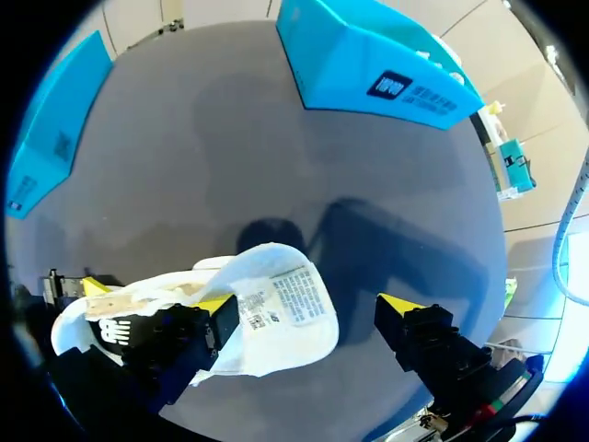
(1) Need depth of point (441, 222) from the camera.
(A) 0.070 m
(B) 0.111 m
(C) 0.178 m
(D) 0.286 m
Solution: D
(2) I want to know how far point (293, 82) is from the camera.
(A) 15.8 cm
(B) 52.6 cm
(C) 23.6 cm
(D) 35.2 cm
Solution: C
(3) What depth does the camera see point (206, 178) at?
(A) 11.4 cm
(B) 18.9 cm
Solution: B
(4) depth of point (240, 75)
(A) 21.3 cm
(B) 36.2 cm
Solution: A
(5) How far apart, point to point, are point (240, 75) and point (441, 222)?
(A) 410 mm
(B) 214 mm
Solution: A
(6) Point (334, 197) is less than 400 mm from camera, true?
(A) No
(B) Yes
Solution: B
